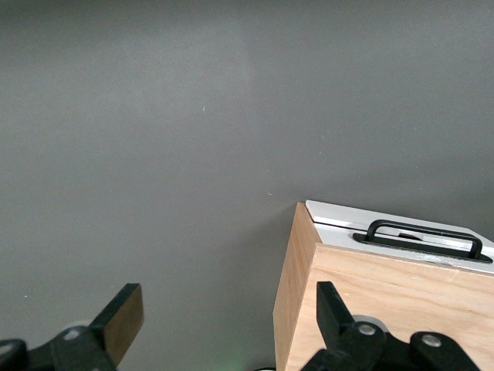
**Question:** My fingers vs the handle at column 423, row 236: how far apart, left to right in cm? Not visible? Then just say 'None'.
**Answer:** 28.1 right

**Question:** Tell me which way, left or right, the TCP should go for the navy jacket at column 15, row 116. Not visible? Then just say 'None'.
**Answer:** None

